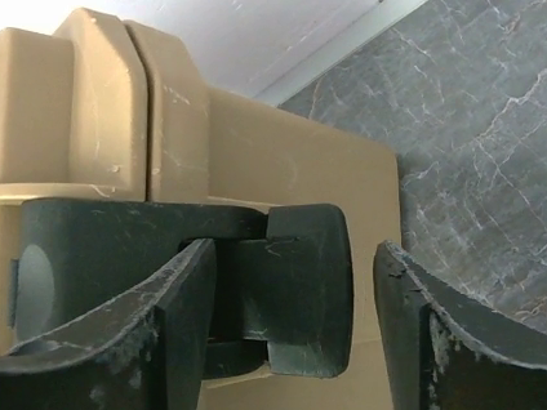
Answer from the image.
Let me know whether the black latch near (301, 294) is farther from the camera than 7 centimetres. yes
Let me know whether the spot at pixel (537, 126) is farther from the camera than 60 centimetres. no
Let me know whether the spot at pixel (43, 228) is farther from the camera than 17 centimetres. no
